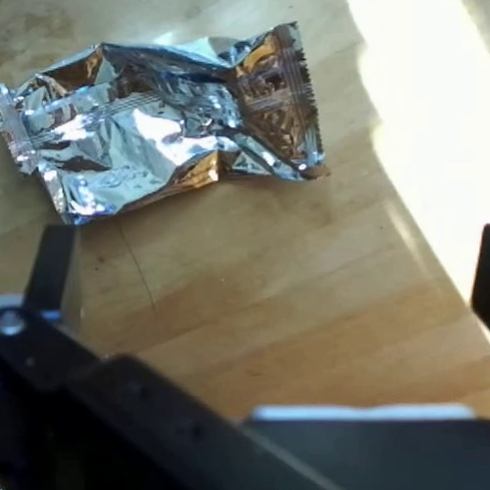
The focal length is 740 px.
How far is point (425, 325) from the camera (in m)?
0.419
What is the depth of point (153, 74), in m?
0.362
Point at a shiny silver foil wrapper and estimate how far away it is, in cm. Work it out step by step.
Location: (142, 121)
Opposite edges: (10, 149), (312, 91)
Apparent size = √((312 - 10)² + (149 - 91)²) = 308 px
Actual size ≈ 15.5 cm
Distance from the camera = focal length × actual size / apparent size = 740 × 15.5 / 308 = 37.2 cm
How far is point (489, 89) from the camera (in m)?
0.347
